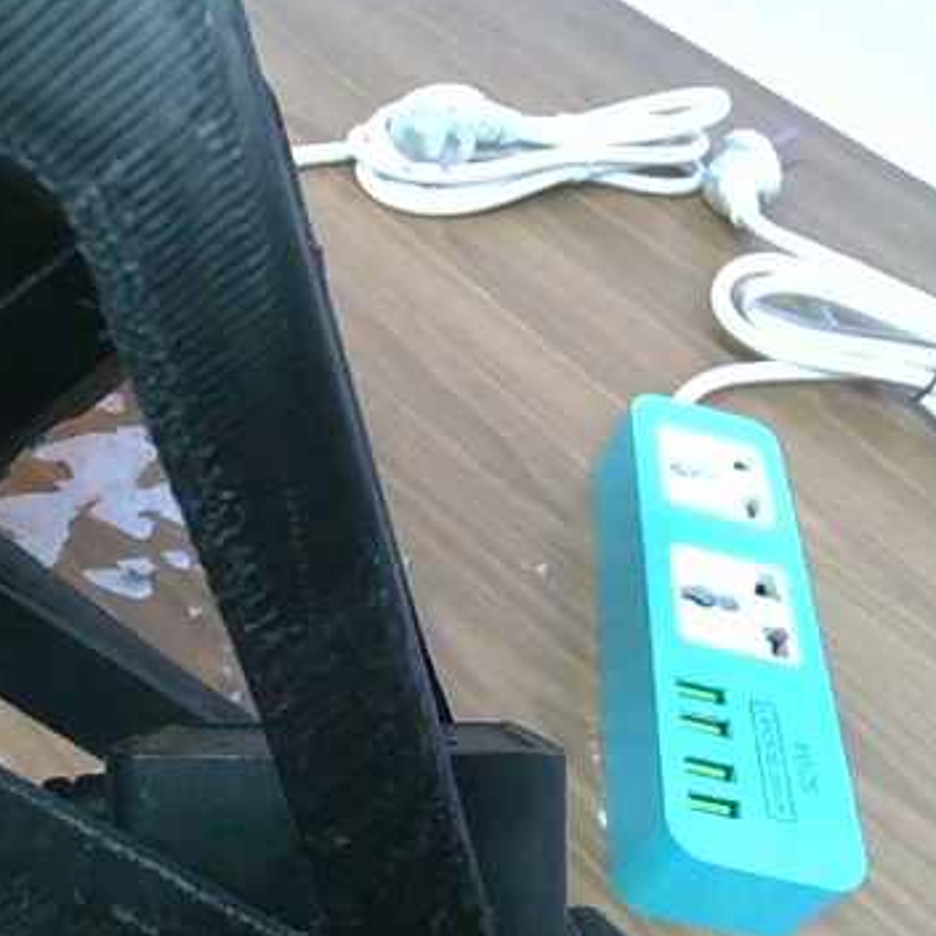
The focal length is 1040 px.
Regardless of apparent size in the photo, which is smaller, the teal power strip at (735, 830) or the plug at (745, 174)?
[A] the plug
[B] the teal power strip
[A]
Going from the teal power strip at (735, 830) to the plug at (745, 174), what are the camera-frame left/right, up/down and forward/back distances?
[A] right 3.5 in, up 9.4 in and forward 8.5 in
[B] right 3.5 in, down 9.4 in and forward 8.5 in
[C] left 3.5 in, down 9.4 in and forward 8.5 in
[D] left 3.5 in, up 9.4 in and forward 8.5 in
[A]
